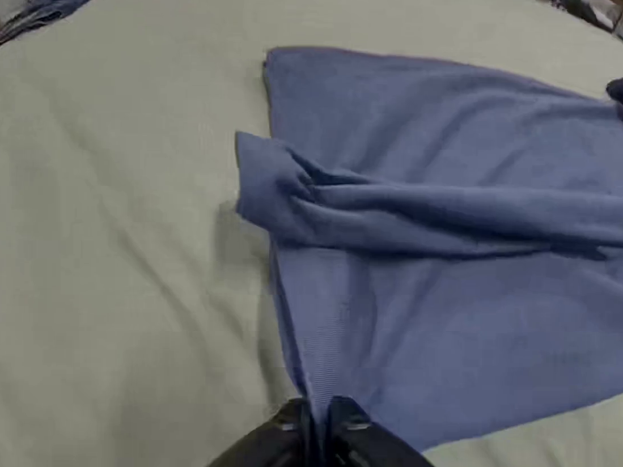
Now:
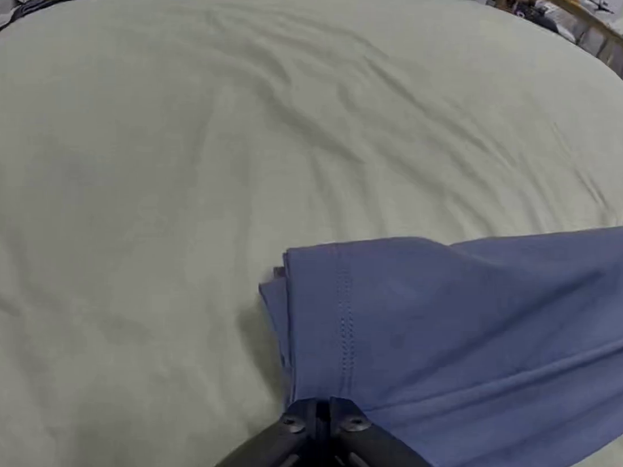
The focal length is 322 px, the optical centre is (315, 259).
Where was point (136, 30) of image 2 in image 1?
[68, 106]
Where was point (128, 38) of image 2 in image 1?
[55, 126]
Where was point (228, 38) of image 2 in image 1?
[164, 131]
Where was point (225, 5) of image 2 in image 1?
[185, 46]
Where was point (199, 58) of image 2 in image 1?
[115, 190]
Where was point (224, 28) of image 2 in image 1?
[165, 105]
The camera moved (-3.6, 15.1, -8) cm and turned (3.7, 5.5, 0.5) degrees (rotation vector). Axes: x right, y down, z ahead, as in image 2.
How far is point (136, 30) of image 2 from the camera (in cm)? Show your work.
Same point in image 1: (68, 106)
Lens distortion: too large to triangulate
Estimated depth ≈ 28.8 cm
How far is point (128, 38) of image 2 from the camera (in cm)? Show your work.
Same point in image 1: (55, 126)
Lens distortion: too large to triangulate
Estimated depth ≈ 27.3 cm
